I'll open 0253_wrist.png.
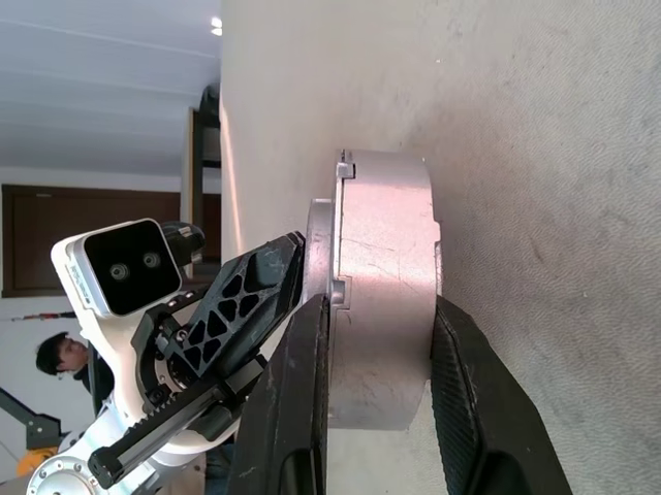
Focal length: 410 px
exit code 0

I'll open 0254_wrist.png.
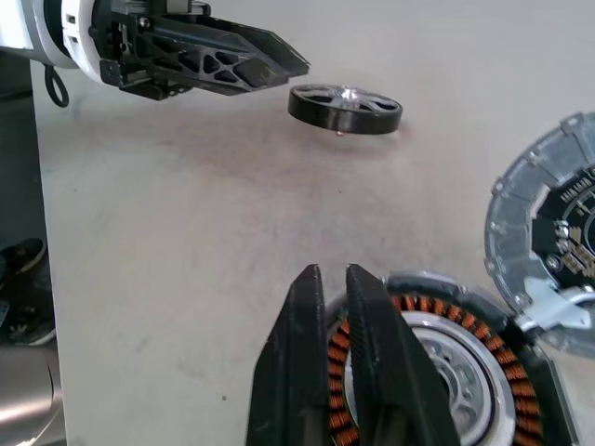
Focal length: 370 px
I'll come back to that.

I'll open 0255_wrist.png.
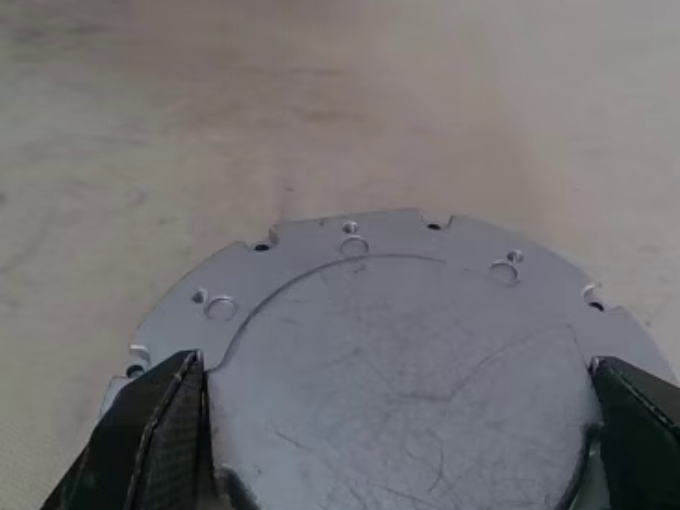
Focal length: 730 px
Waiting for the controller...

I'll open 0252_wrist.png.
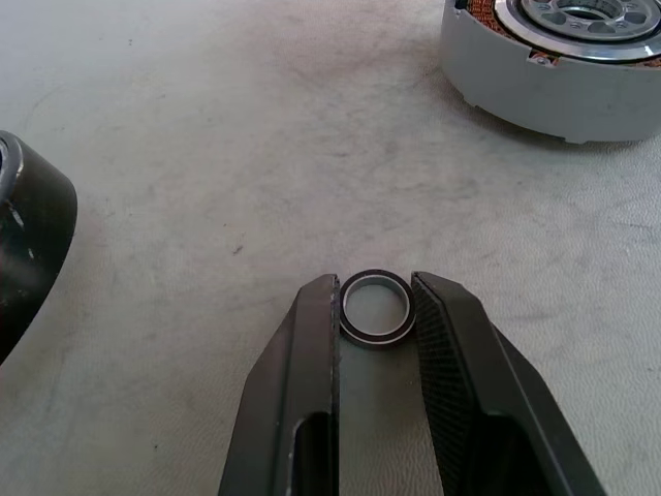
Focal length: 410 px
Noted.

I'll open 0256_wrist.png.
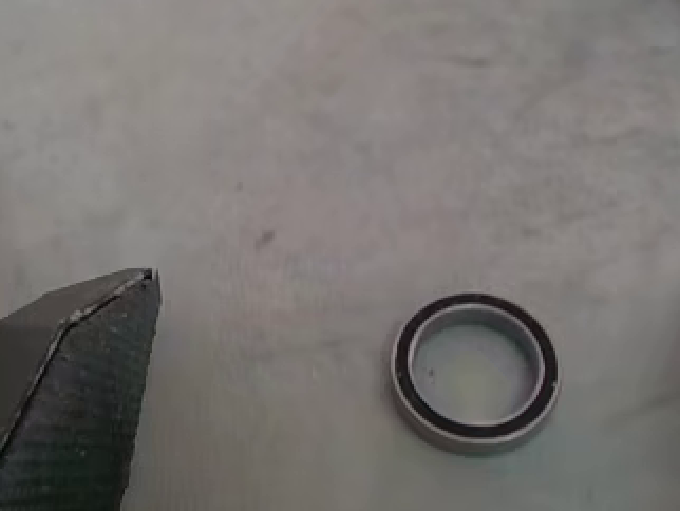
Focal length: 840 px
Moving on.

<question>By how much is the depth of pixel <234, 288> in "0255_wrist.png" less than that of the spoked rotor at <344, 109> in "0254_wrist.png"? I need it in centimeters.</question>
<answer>11 cm</answer>
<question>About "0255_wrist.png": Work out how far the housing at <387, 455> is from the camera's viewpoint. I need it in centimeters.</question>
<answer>9 cm</answer>
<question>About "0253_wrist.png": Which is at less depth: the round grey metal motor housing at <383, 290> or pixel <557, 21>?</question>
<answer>the round grey metal motor housing at <383, 290></answer>
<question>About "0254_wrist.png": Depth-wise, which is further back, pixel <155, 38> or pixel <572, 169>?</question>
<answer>pixel <155, 38></answer>
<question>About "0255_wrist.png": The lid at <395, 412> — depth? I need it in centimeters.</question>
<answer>10 cm</answer>
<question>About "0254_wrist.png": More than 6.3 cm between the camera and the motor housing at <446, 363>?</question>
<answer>yes</answer>
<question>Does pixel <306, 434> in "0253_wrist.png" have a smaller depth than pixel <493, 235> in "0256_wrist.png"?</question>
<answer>yes</answer>
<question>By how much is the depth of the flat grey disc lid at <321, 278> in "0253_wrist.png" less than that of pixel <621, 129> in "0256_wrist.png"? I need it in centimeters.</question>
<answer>4 cm</answer>
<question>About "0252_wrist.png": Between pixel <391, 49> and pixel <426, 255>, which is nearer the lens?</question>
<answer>pixel <426, 255></answer>
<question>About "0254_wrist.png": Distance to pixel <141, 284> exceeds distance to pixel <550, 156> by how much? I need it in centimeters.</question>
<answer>7 cm</answer>
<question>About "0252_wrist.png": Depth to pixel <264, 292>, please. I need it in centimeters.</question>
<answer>11 cm</answer>
